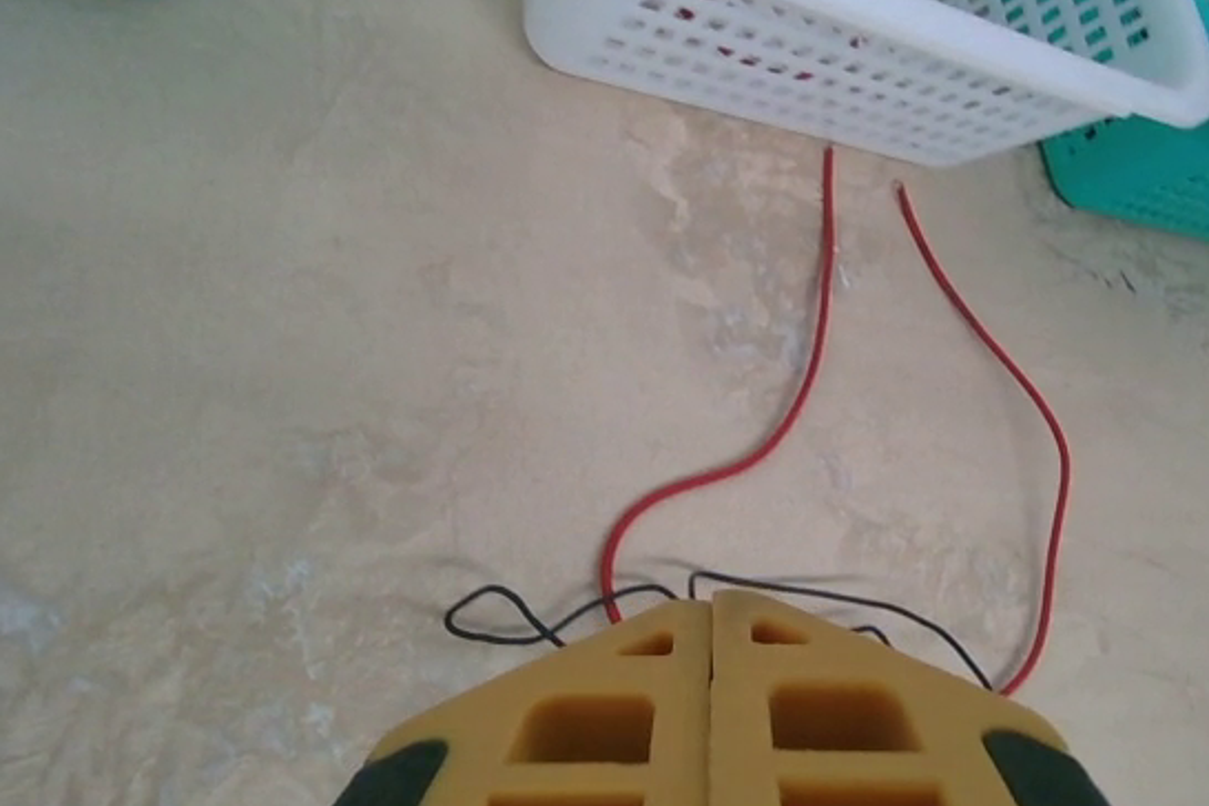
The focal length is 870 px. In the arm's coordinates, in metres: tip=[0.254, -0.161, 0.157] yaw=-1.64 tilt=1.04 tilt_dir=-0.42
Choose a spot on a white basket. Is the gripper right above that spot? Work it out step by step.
White basket: at (1021, 9)
Where the gripper would land: (403, 711)
Gap right in the picture ≈ 0.200 m
Gap up in the picture ≈ 0.279 m
Picture right, in the arm's axes = (cos(yaw), sin(yaw)) = (cos(-1.64), sin(-1.64)) = (-0.069, -0.998)
Picture up, in the arm's axes = (-sin(yaw), cos(yaw)) = (0.998, -0.069)
Move = gap right × picture right + gap up × picture up = 0.200 × (-0.069, -0.998) + 0.279 × (0.998, -0.069) = (0.265, -0.219) m
Goal = tip + move = (0.254, -0.161) + (0.265, -0.219) = (0.519, -0.380) m
Distance to move = √(0.265² + (-0.219)²) = 0.344 m
Lined up (within 0.02 m)? 0.344 ≥ 0.02, so no
